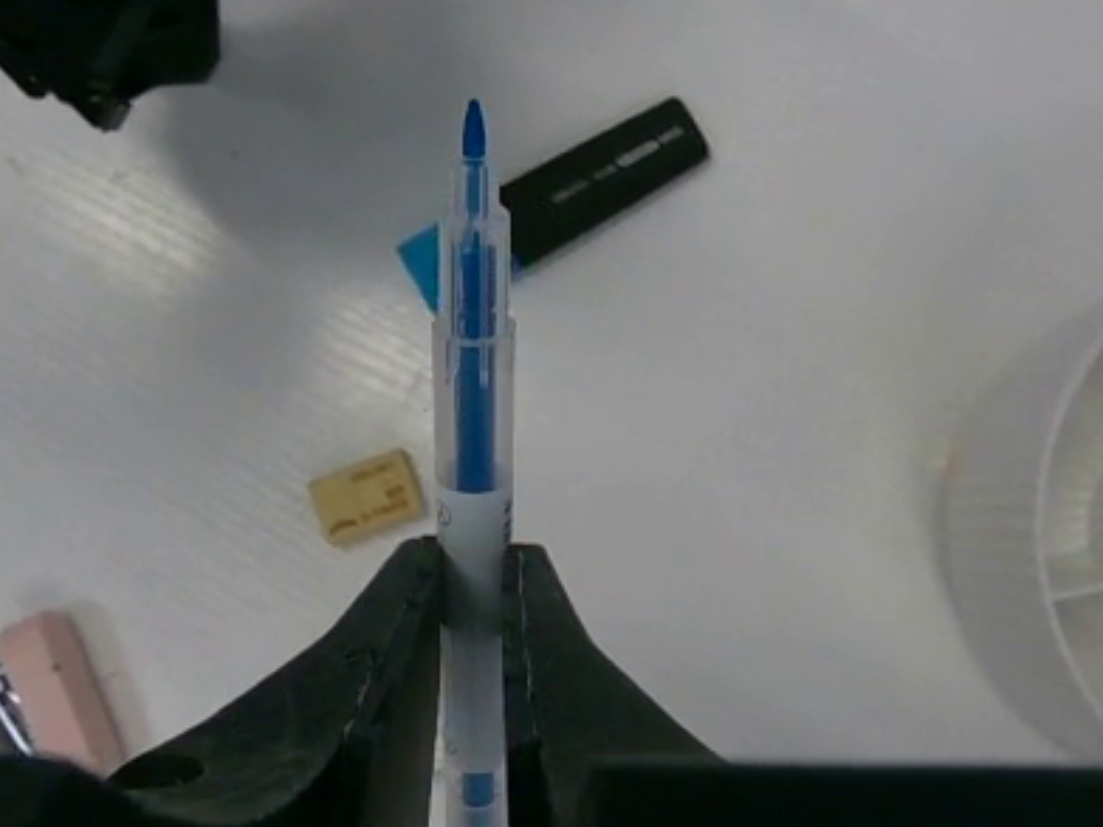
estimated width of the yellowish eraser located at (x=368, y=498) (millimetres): 23
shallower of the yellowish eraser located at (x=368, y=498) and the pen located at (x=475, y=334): pen
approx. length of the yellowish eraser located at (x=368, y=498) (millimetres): 34
